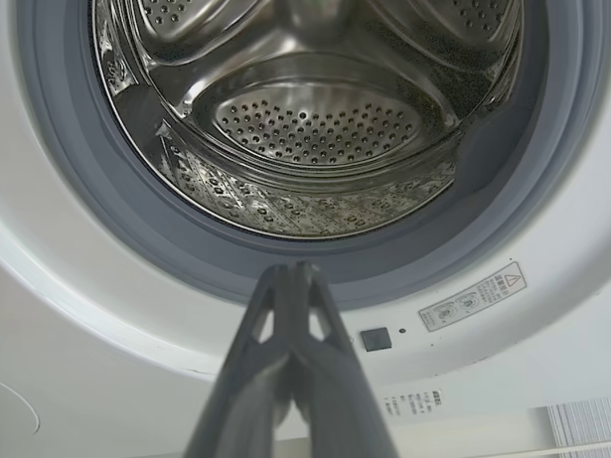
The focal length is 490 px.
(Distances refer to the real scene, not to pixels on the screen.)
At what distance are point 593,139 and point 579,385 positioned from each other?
19.7cm

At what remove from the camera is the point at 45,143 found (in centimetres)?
33.2

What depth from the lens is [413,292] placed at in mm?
362

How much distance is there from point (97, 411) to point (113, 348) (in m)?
0.098

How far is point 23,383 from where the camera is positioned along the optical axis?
1.436 feet

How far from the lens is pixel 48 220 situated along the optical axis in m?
0.362

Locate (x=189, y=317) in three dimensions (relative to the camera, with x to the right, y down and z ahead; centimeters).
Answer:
(-9.5, 7.3, 39.6)

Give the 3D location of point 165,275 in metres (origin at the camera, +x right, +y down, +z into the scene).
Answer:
(-0.110, 0.037, 0.380)

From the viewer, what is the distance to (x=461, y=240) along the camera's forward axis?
34.8cm

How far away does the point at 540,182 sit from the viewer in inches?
12.17

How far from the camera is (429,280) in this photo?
1.174ft

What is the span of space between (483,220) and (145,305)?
26.8 cm

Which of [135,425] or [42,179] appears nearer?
[42,179]

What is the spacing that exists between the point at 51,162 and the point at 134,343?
165 mm

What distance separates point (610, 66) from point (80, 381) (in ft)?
1.504

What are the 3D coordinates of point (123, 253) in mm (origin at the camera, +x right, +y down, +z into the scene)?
(-139, 19, 373)

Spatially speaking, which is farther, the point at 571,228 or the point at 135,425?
the point at 135,425

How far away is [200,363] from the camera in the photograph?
0.412m

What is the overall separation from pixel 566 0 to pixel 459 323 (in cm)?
22.5

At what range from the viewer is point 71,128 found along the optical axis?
1.066ft
